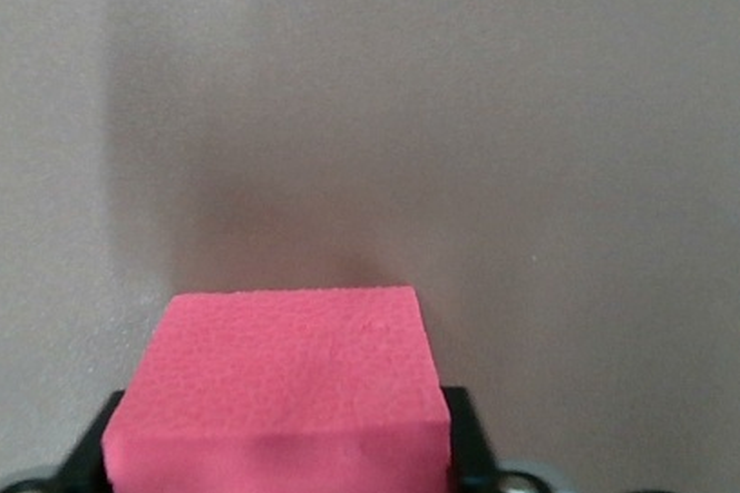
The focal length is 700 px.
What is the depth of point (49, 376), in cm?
17.7
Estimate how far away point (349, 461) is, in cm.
11.3
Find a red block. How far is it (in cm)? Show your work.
Position in the image: (278, 437)
Edges: (104, 440), (447, 440)
Size in pixels = 447 - 104 = 343 px
True size ≈ 5.5 cm
Depth = focal length · true size / size in pixels = 700 · 5.5 / 343 = 11.2 cm
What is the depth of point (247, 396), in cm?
12.2
